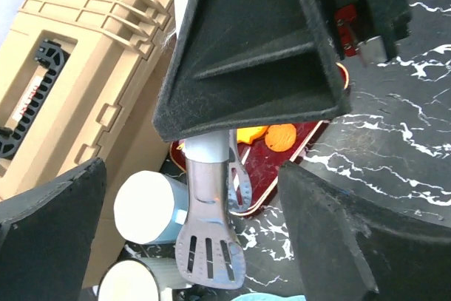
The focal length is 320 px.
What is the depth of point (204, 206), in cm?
14.5
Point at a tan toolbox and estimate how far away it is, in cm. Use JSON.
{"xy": [67, 89], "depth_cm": 33.0}
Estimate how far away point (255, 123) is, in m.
0.119
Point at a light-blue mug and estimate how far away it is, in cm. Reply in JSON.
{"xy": [150, 208], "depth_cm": 36.7}
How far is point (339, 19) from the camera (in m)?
0.118
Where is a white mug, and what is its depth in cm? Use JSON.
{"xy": [143, 279], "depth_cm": 35.7}
